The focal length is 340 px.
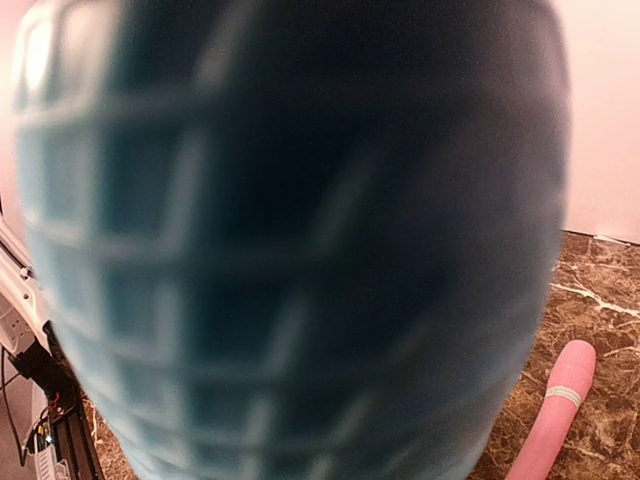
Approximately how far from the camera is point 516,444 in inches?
9.30

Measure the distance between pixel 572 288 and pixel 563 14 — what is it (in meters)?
0.37

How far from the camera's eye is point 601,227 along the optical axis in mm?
415

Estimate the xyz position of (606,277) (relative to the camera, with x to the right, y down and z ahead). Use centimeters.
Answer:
(39.7, 4.9, 34.0)

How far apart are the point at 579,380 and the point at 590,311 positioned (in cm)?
13.8

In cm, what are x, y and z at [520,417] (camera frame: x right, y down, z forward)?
(20.2, 16.9, 25.7)

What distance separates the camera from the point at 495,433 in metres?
0.26

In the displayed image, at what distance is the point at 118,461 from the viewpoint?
340 millimetres

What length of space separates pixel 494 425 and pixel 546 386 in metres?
0.07

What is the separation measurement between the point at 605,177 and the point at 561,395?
354 mm

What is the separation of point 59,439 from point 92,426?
77 millimetres

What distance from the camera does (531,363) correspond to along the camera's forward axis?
30.0 cm

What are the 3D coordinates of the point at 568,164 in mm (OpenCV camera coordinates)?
(395, -117, 414)

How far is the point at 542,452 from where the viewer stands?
198 mm

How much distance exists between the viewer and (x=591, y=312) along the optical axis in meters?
0.31

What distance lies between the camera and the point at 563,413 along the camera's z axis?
212mm

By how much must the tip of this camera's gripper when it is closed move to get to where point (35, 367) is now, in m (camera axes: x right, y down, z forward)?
(-0.487, 0.171, 0.349)

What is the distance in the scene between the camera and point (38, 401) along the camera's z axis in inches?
18.80

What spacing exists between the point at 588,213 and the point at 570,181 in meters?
0.06
